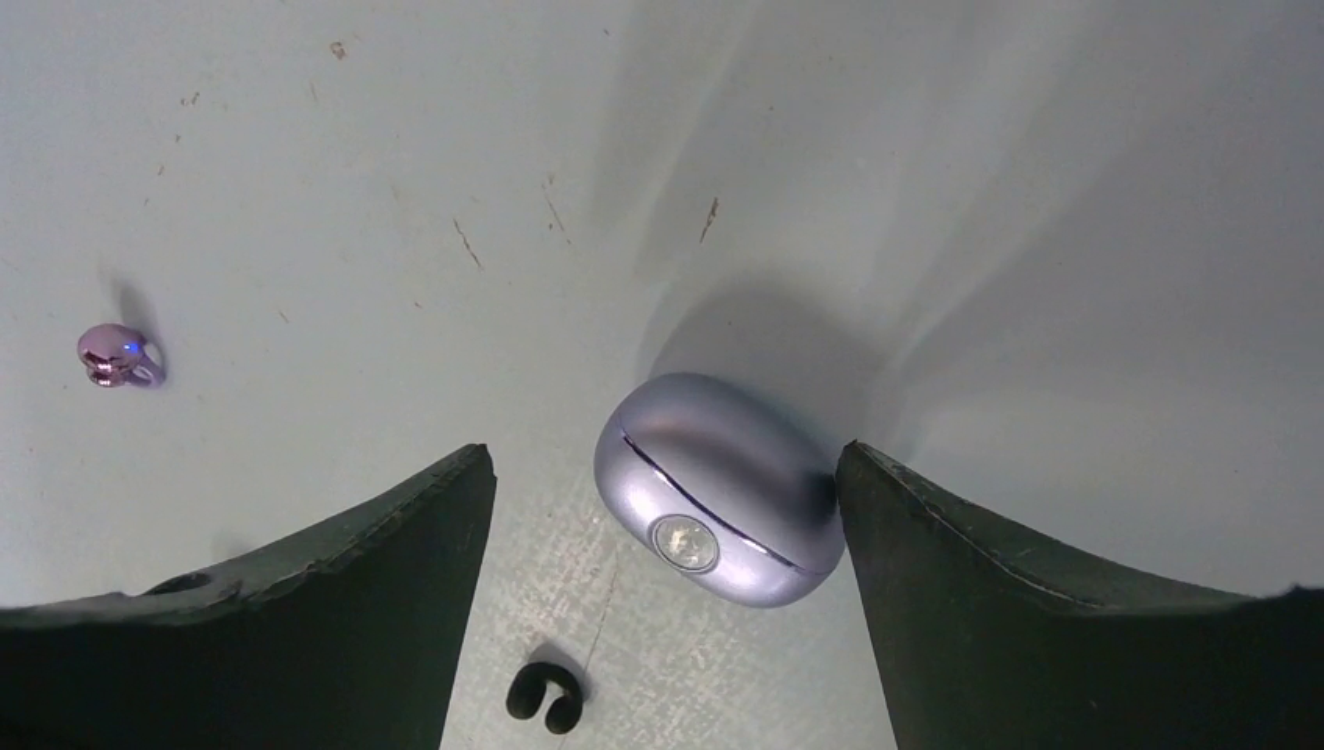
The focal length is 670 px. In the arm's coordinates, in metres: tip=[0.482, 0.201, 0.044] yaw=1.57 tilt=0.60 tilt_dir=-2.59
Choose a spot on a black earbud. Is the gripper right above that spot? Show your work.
Black earbud: at (539, 672)
Where the gripper would land: (665, 454)
Offset right in the image ≈ -0.056 m
Offset up in the image ≈ -0.109 m
Image right, in the arm's axes = (cos(yaw), sin(yaw)) = (cos(1.57), sin(1.57)) = (0.001, 1.000)
Image up, in the arm's axes = (-sin(yaw), cos(yaw)) = (-1.000, 0.001)
Move = offset right · image right + offset up · image up = -0.056 · (0.001, 1.000) + (-0.109) · (-1.000, 0.001) = (0.109, -0.056) m
New position = tip + move = (0.482, 0.201) + (0.109, -0.056) = (0.591, 0.145) m
Distance to move = √(0.109² + (-0.056)²) = 0.123 m
Lined up (within 0.02 m)? 0.123 ≥ 0.02, so no
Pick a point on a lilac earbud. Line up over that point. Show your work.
Lilac earbud: at (113, 344)
Where the gripper would land: (665, 454)
Offset right in the image ≈ -0.212 m
Offset up in the image ≈ -0.005 m, after correcting for the viewing angle (in raw pixels, the point is above the landing spot)
Image right, in the arm's axes = (cos(yaw), sin(yaw)) = (cos(1.57), sin(1.57)) = (0.001, 1.000)
Image up, in the arm's axes = (-sin(yaw), cos(yaw)) = (-1.000, 0.001)
Move = offset right · image right + offset up · image up = -0.212 · (0.001, 1.000) + (-0.005) · (-1.000, 0.001) = (0.005, -0.212) m
New position = tip + move = (0.482, 0.201) + (0.005, -0.212) = (0.487, -0.011) m
Distance to move = √(0.005² + (-0.212)²) = 0.212 m
Lined up already (within 0.02 m)? 0.212 ≥ 0.02, so no
